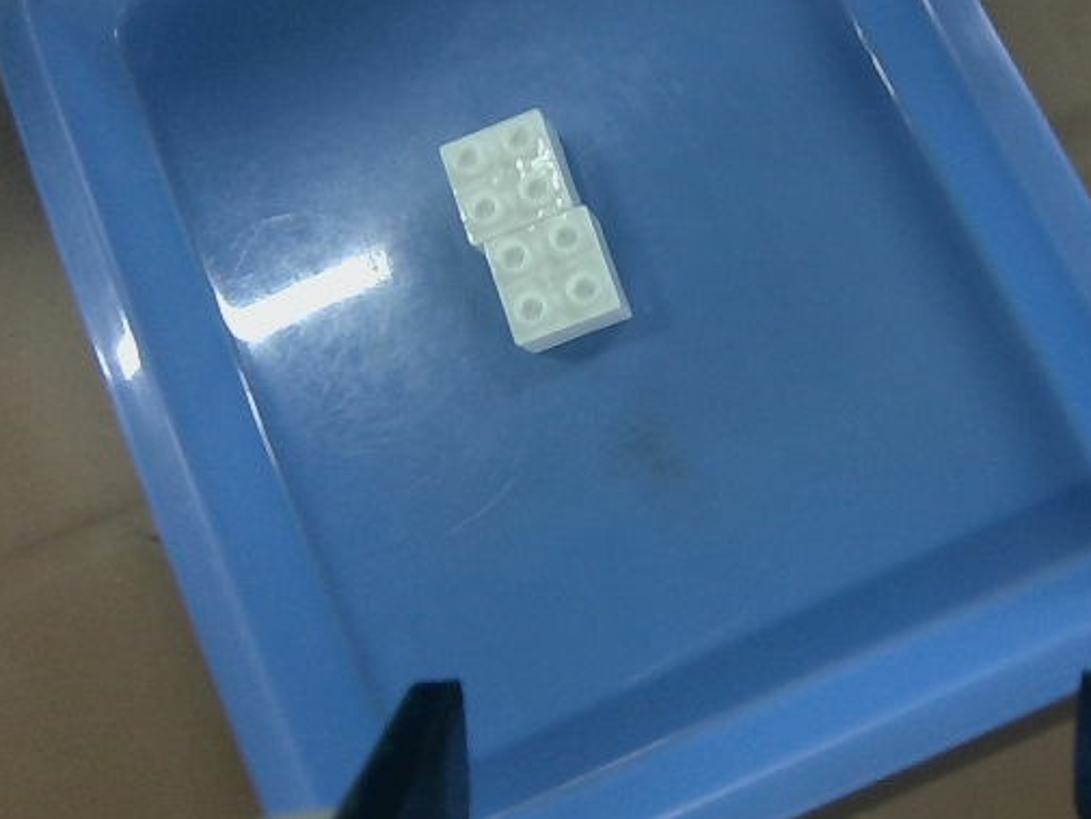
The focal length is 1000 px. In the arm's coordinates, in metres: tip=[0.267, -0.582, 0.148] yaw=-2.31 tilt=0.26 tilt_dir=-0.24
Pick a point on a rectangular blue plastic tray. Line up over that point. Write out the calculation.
Rectangular blue plastic tray: at (737, 552)
Spot straight below the gripper: (795, 585)
Error right in the picture ≈ -0.017 m
Error up in the picture ≈ 0.010 m
Picture right, in the arm's axes = (cos(yaw), sin(yaw)) = (cos(-2.31), sin(-2.31)) = (-0.674, -0.739)
Picture up, in the arm's axes = (-sin(yaw), cos(yaw)) = (0.739, -0.674)
Move = error right * picture right + error up * picture up = -0.017 * (-0.674, -0.739) + 0.010 * (0.739, -0.674) = (0.019, 0.006) m
New position = tip + move = (0.267, -0.582) + (0.019, 0.006) = (0.286, -0.576) m
Length of the move = sqrt(0.019^2 + 0.006^2) = 0.01992 m
Lined up already (within 0.02 m)? 0.01992 < 0.02, so yes
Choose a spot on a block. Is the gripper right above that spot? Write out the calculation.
Block: at (549, 266)
Spot straight below the gripper: (795, 585)
Error right in the picture ≈ -0.070 m
Error up in the picture ≈ 0.096 m
Picture right, in the arm's axes = (cos(yaw), sin(yaw)) = (cos(-2.31), sin(-2.31)) = (-0.674, -0.739)
Picture up, in the arm's axes = (-sin(yaw), cos(yaw)) = (0.739, -0.674)
Move = error right * picture right + error up * picture up = -0.070 * (-0.674, -0.739) + 0.096 * (0.739, -0.674) = (0.118, -0.013) m
New position = tip + move = (0.267, -0.582) + (0.118, -0.013) = (0.385, -0.595) m
Length of the move = sqrt(0.118^2 + (-0.013)^2) = 0.119 m
Lined up (within 0.02 m)? 0.119 >= 0.02, so no
